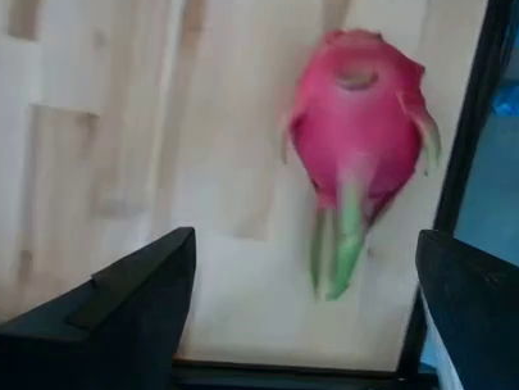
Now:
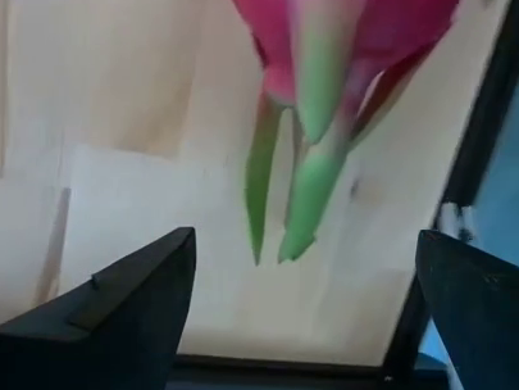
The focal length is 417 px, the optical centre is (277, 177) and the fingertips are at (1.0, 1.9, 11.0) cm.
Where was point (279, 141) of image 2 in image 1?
[325, 227]
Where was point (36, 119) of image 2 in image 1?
[187, 219]
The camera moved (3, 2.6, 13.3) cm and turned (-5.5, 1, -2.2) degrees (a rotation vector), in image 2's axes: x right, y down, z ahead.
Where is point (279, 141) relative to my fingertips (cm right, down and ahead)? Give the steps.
Match in image 1: (325, 227)
Lens distortion: small
Corrected for the turn = (325, 227) rotated by (5.5, -1, 2.2) degrees = (316, 188)
Shift in y = 188 − 141 = 47 px
Pixels from centre = 188 − 177 = 11 px
Depth = (focal length × move down − pixels from centre × move ahead) / shift = (417 × 2.6 − 11 × 13.3) / 47 = (1084.2 − 146.3) / 47 = 937.9 / 47 = 20.0 cm
Right of the camera = (x − centre x) × depth / focal length = (279 − 277) × 20.0 / 417 = 0.1 cm
Down from the camera = (y − centre y) × depth / focal length = (141 − 177) × 20.0 / 417 = -1.7 cm
From the fingertips = (right, down, depth) − fingertips = (0.1, -1.7, 20.0) − (1.0, 1.9, 11.0) = (-0.9, -3.6, 9.0) cm
Would the fingertips close on that exact spot? no
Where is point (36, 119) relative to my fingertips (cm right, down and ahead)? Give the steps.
Match in image 1: (187, 219)
Lens distortion: small
Corrected for the turn = (187, 219) rotated by (5.5, -1, 2.2) degrees = (179, 175)
Shift in x = 179 − 36 = 143 px
Pixels from centre = 179 − 277 = -98 px
Depth = (focal length × move right − pixels from centre × move ahead) / shift = (417 × 3 − (-98) × 13.3) / 143 = (1251 − (-1303.4)) / 143 = 2554.4 / 143 = 17.9 cm
Right of the camera = (x − centre x) × depth / focal length = (36 − 277) × 17.9 / 417 = -10.3 cm
Down from the camera = (y − centre y) × depth / focal length = (119 − 177) × 17.9 / 417 = -2.5 cm
From the fingertips = (right, down, depth) − fingertips = (-10.3, -2.5, 17.9) − (1.0, 1.9, 11.0) = (-11.3, -4.4, 6.9) cm
Would the fingertips close on that exact spot? no
